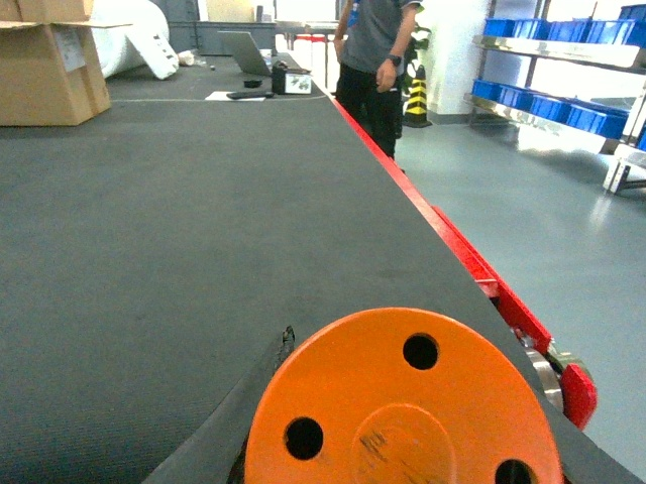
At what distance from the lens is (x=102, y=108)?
127.4 centimetres

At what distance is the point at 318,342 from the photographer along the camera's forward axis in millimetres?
66

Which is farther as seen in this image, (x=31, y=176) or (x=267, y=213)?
(x=31, y=176)

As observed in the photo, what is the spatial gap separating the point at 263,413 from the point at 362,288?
1.429 feet

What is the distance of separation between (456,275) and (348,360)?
48.5cm

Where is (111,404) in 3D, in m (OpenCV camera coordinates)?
(-0.188, 0.133, 0.348)

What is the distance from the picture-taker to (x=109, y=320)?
43.4 centimetres

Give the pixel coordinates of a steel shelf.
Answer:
(525, 115)

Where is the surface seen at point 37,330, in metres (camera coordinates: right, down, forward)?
(-0.304, 0.082, 0.419)

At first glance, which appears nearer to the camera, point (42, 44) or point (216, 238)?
point (216, 238)

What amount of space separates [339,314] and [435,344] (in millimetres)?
392

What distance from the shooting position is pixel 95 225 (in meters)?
0.63

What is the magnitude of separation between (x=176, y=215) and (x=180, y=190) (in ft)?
0.36

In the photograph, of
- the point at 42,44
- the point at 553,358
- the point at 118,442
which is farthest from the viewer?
the point at 42,44

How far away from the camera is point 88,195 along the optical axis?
0.72 metres

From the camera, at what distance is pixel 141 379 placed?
1.213 ft

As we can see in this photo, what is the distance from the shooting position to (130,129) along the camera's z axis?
1112mm

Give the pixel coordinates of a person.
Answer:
(373, 55)

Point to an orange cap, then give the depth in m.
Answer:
(404,404), 0.067 m

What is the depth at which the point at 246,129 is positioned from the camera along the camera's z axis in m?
1.13
